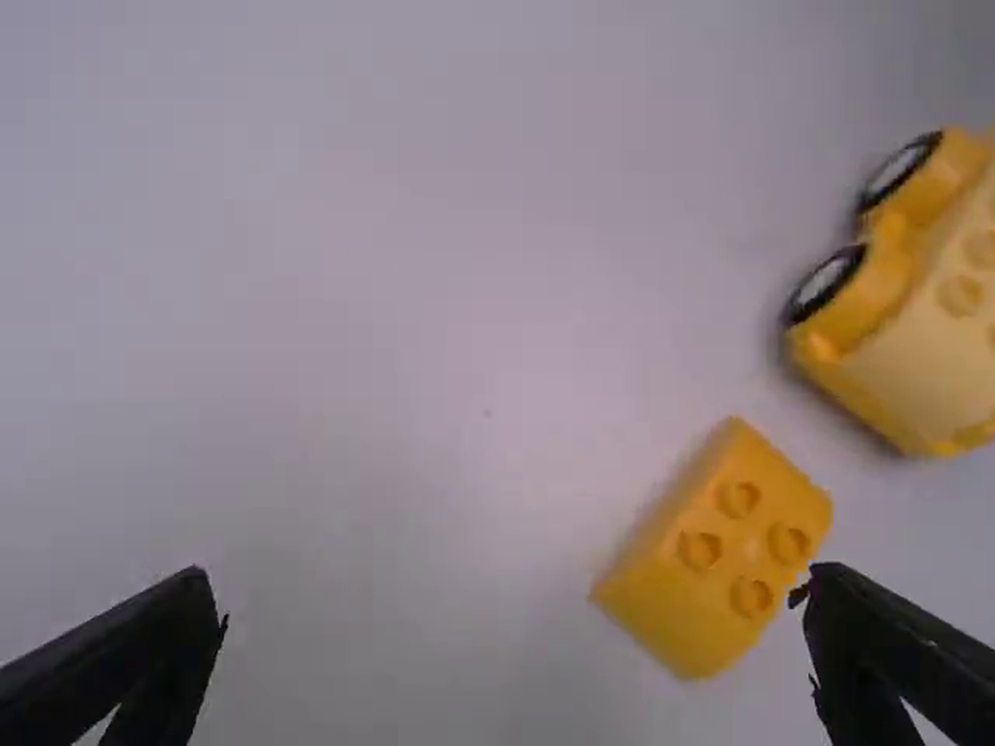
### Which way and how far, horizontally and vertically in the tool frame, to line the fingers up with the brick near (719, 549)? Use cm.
The gripper should go 4.9 cm to the right and 2.7 cm down.

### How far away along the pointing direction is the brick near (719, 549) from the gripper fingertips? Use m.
It's 0.041 m.

